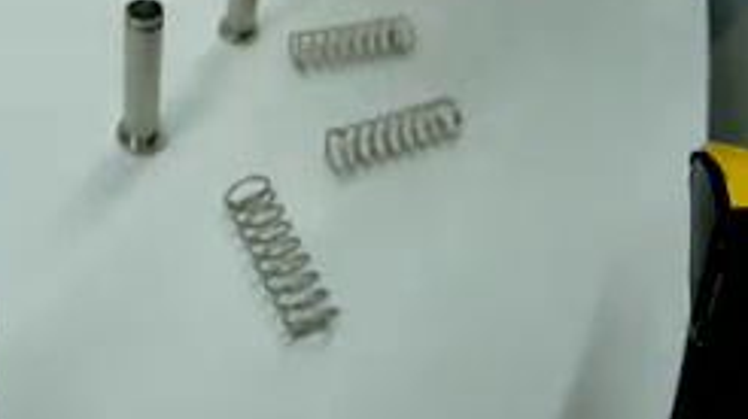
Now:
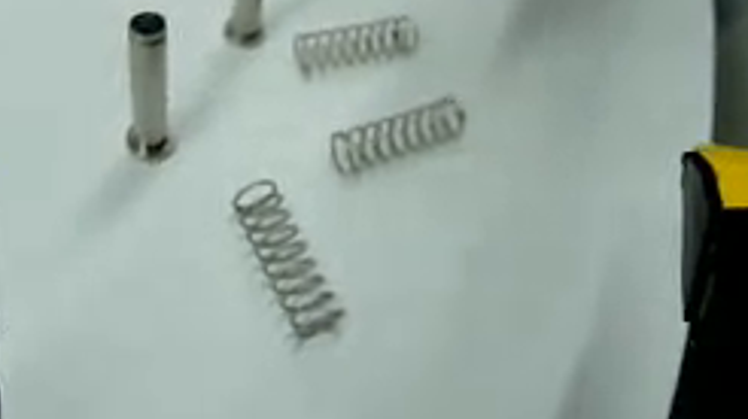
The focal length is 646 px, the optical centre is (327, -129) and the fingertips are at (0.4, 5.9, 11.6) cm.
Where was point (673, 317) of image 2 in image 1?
[678, 319]
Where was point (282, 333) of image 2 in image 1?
[275, 332]
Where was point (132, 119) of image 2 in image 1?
[124, 112]
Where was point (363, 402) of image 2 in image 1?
[358, 403]
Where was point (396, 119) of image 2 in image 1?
[392, 119]
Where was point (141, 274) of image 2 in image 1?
[136, 262]
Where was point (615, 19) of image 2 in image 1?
[610, 25]
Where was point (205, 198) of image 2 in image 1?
[197, 194]
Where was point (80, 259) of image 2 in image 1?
[72, 253]
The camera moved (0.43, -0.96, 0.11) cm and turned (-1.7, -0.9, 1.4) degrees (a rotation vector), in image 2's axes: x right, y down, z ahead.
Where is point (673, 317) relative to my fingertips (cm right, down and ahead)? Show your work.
Match in image 1: (678, 319)
Lens distortion: too large to triangulate
Estimated depth ~ 16.3 cm
Right of the camera ~ 12.2 cm
Down from the camera ~ 15.8 cm
From the fingertips = (right, down, depth) - fingertips = (12.2, 15.8, 16.3) - (0.4, 5.9, 11.6) = (11.8, 9.9, 4.7) cm
Would closing now pinch that exact spot? no
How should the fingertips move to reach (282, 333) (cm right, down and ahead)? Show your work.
Match in image 1: (275, 332)
Lens distortion: too large to triangulate
Estimated depth ~ 15.3 cm
Right of the camera ~ -1.3 cm
Down from the camera ~ 13.5 cm
From the fingertips = (right, down, depth) - fingertips = (-1.3, 13.5, 15.3) - (0.4, 5.9, 11.6) = (-1.7, 7.6, 3.7) cm
Would closing now pinch that exact spot? no
